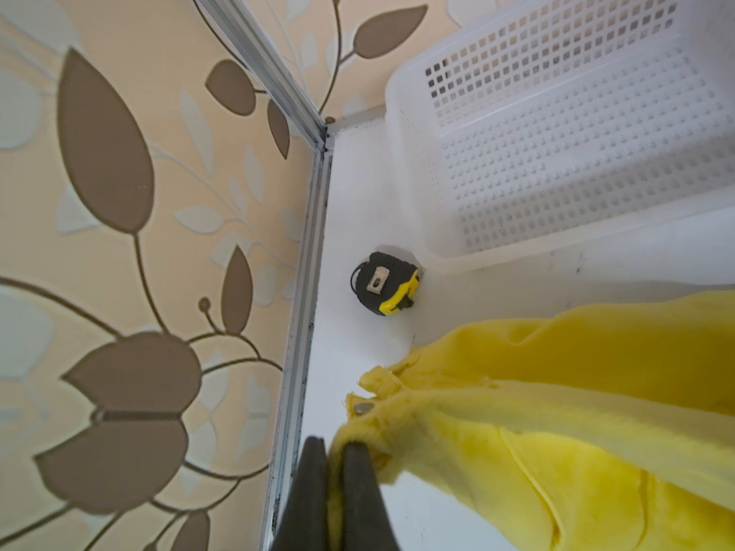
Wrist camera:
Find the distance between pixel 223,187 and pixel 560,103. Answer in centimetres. 43.0 cm
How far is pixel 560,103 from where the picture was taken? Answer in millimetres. 415 mm
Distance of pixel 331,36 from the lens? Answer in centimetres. 45.3 cm
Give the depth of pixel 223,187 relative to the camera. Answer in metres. 0.408 m
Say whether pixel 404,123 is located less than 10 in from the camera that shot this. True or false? false
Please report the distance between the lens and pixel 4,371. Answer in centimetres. 20.6 cm
